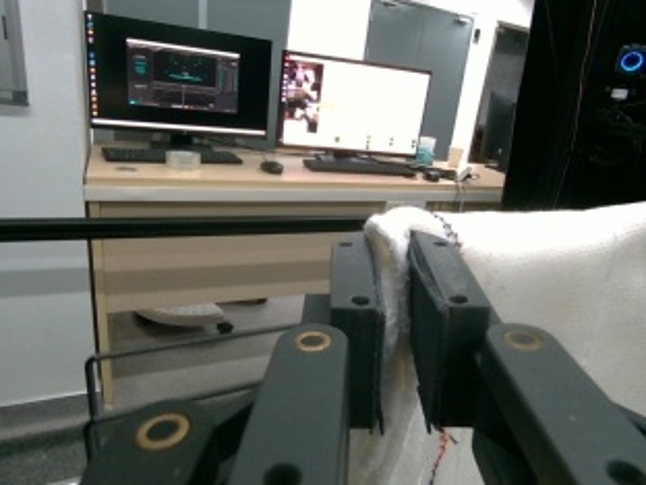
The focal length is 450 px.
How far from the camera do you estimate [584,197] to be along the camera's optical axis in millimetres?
1478

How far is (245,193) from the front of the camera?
1368 mm

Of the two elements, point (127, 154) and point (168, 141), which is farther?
point (168, 141)

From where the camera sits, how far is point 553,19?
1.25 meters

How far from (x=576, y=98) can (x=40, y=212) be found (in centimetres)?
153.3

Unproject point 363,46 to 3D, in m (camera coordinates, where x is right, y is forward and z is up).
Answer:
(0.379, 4.166, 1.820)

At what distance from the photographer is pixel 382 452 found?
9.4 centimetres

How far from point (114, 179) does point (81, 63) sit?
446 mm

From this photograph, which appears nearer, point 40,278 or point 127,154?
point 40,278

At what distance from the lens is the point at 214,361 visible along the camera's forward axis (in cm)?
174.7

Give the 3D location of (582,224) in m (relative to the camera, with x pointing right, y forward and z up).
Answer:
(0.089, 0.150, 0.006)

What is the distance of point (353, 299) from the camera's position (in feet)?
0.27

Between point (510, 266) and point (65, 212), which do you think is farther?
point (65, 212)

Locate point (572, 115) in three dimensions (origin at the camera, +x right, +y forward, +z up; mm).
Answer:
(765, 1340, 390)

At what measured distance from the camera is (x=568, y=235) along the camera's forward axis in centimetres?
14.5

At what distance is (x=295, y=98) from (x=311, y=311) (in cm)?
171.3

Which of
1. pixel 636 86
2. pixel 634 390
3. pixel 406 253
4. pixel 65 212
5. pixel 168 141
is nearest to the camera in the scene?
pixel 406 253

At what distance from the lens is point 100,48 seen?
1461 mm

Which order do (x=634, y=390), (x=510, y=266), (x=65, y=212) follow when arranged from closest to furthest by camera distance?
(x=510, y=266) < (x=634, y=390) < (x=65, y=212)

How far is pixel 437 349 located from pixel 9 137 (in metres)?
1.30

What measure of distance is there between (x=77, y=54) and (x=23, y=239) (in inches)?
21.53

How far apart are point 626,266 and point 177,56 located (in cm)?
165.3

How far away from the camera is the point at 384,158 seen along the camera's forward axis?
192.1 centimetres
